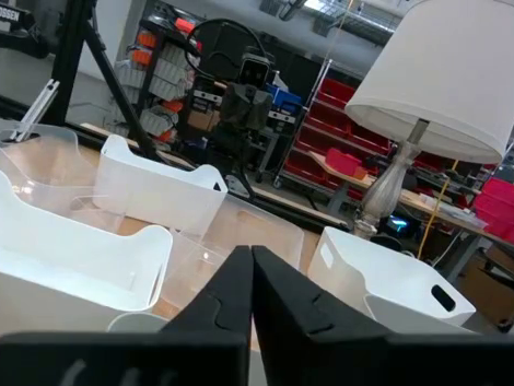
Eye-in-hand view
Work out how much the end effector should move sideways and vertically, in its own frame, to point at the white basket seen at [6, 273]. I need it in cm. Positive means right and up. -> (-13.6, -6.2)
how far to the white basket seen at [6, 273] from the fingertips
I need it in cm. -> 17.4
